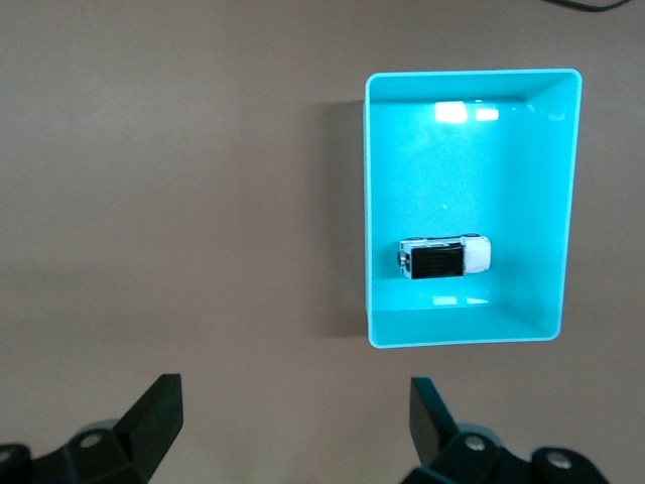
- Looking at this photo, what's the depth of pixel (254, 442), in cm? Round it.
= 61
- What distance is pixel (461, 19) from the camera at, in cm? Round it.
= 51
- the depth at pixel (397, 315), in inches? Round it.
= 22
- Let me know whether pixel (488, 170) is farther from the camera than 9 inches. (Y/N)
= Y
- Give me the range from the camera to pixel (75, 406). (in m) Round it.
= 0.59
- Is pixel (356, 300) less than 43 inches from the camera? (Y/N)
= Y
